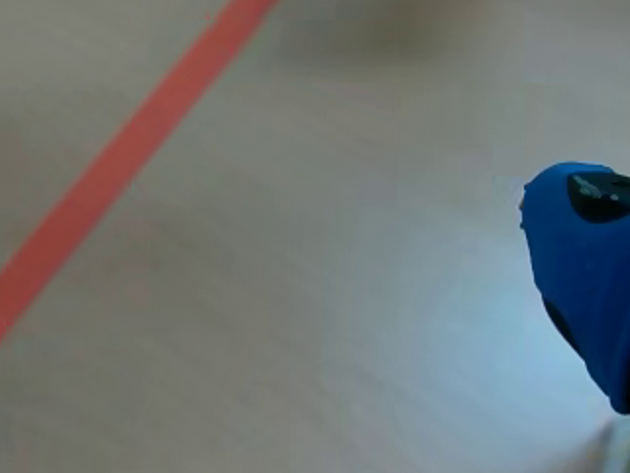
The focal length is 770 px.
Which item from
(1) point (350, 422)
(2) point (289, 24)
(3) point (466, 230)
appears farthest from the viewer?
(2) point (289, 24)

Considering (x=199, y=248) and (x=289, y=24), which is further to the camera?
(x=289, y=24)

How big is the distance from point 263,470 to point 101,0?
237mm

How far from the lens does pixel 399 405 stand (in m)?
0.304

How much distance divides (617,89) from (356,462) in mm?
210

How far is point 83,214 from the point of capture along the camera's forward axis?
0.329 meters

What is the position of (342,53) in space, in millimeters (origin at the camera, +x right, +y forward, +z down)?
(13, 365, -88)

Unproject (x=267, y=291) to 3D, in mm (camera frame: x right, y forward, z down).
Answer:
(-20, 319, 22)

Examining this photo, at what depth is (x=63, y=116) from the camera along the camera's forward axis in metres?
0.348

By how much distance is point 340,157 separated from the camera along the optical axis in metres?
0.344

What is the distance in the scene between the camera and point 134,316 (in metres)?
0.313

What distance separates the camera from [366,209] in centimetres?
33.4

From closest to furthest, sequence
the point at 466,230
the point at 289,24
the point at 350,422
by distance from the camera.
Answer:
the point at 350,422 → the point at 466,230 → the point at 289,24

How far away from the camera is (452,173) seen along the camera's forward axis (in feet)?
1.122

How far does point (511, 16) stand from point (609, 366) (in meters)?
0.310

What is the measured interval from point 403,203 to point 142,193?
0.114 metres

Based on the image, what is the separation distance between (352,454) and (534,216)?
203mm

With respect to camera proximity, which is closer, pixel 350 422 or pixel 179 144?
pixel 350 422

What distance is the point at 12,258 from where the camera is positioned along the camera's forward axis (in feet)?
1.051

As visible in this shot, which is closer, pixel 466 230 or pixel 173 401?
pixel 173 401

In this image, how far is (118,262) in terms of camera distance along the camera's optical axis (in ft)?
1.054

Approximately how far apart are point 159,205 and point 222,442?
0.103 m

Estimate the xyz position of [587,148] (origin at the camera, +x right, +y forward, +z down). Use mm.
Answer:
(123, 349, -40)
